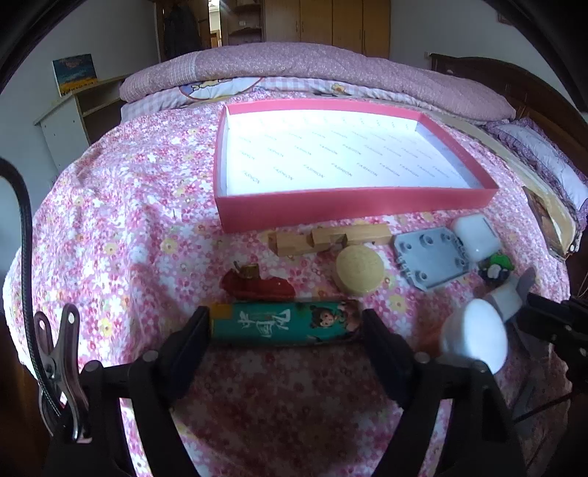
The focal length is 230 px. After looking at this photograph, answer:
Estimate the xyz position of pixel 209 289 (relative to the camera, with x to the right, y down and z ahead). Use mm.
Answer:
(-45, 23, 127)

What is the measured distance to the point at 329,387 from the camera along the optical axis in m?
0.096

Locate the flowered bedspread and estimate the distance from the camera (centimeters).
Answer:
[110, 228], 14.7 centimeters

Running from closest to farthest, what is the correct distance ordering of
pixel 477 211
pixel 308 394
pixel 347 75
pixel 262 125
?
1. pixel 308 394
2. pixel 477 211
3. pixel 262 125
4. pixel 347 75

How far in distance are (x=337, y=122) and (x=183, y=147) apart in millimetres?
192

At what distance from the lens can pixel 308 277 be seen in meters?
0.132

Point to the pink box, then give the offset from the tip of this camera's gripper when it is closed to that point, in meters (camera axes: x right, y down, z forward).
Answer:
(350,209), offset (0.044, -0.063, 0.016)

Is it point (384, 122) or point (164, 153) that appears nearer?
point (164, 153)

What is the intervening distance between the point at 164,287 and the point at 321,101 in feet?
0.860

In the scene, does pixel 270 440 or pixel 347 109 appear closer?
pixel 270 440

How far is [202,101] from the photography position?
576 millimetres

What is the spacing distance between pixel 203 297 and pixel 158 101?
2.519ft

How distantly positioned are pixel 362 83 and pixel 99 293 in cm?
88.9

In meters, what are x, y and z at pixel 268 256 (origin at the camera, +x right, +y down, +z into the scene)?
(-0.010, 0.003, 0.140)

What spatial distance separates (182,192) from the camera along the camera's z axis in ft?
0.567

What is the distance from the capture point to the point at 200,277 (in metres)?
0.131

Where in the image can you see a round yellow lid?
(360, 268)

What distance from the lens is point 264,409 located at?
0.090m

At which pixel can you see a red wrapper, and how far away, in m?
(257, 285), 0.121 m

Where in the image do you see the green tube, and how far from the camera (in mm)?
(282, 323), 106 mm

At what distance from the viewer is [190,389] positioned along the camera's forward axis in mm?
93

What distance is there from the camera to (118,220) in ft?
0.507
